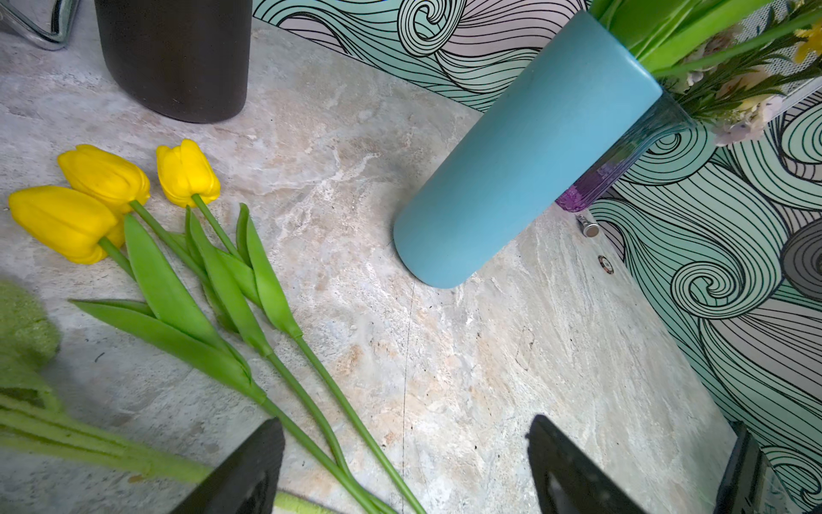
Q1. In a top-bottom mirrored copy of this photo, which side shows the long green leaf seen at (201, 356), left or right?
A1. left

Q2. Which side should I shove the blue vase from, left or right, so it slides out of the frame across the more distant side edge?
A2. right

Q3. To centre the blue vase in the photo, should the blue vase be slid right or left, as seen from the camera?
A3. left

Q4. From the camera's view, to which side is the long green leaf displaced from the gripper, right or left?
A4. left

